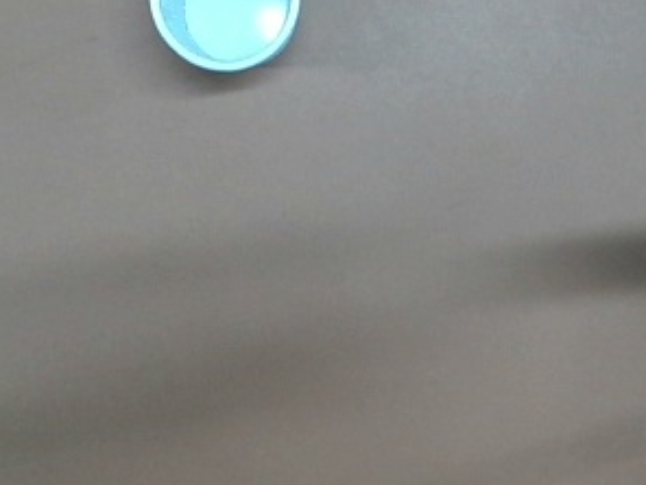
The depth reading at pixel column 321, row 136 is 61.7 cm.
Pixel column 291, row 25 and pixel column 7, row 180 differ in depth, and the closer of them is pixel column 291, row 25.
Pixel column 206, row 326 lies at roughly 63.9 cm from the camera.
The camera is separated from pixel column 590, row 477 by 65.0 cm.
